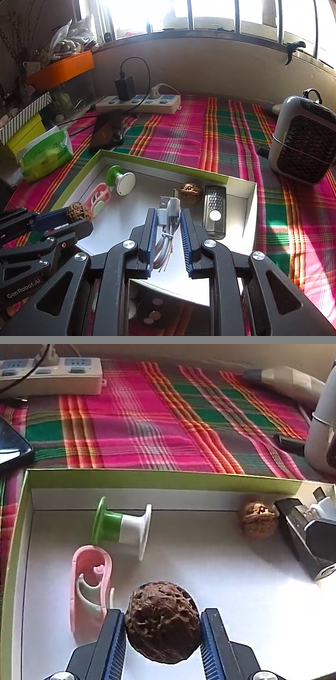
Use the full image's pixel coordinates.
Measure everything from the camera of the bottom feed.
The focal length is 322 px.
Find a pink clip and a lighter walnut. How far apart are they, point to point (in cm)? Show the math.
Pink clip: pixel (90, 587), depth ≈ 16.2 cm
Lighter walnut: pixel (259, 519), depth ≈ 21.5 cm
Offset in the image plane ≈ 11.1 cm
Depth offset = 21.5 − 16.2 = 5.3 cm
Distance = √(offset in the image plane² + depth offset²) = √(11.1² + 5.3²) = 12.3 cm
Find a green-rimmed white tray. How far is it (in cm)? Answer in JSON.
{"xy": [16, 579], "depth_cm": 15.2}
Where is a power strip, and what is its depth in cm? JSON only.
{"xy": [6, 378], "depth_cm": 30.3}
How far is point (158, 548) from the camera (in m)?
0.208
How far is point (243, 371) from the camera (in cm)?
52.7
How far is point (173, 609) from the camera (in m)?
0.108
